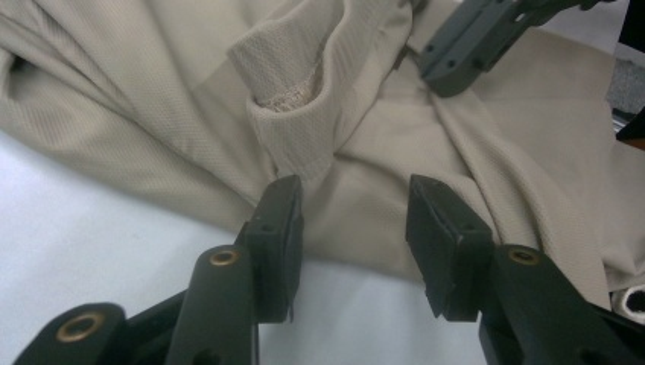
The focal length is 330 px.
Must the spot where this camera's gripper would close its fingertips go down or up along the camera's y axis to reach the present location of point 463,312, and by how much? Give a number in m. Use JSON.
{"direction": "down", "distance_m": 0.021}

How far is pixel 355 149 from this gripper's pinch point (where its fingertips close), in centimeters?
2.0

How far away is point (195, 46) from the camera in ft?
0.464

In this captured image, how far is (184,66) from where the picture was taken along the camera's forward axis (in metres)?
0.134

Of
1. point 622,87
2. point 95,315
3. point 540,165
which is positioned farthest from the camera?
point 622,87

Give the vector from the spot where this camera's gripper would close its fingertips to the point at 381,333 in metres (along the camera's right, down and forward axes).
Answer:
(0.011, 0.046, 0.002)

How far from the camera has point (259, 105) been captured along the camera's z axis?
11.3cm

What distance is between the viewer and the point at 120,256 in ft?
0.375

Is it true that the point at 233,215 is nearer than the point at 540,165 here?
Yes

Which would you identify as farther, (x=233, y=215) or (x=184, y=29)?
(x=184, y=29)

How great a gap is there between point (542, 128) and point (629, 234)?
0.176ft

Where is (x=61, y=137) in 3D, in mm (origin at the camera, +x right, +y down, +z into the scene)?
(-84, -14, 105)

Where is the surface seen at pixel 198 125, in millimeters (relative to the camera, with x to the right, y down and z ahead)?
(-42, -20, 112)

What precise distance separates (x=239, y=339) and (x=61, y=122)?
0.350ft

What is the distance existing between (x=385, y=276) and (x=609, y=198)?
0.104m

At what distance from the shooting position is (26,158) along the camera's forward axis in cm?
10.5

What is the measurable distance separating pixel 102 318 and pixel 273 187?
0.051 m

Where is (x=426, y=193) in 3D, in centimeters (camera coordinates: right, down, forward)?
(2.8, 0.3, 8.8)

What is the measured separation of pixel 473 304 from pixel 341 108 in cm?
8.0

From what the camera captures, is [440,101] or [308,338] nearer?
[308,338]

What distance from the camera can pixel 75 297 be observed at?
10.7cm

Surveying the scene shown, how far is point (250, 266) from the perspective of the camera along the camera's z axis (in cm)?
6.6

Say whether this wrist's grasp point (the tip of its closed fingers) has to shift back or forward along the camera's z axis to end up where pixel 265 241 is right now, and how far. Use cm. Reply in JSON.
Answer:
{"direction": "back", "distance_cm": 4.3}

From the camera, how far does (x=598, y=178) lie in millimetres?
138

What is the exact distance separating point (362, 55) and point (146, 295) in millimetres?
120

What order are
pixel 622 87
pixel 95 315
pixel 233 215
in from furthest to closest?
pixel 622 87
pixel 233 215
pixel 95 315

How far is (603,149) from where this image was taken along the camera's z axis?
0.148 metres
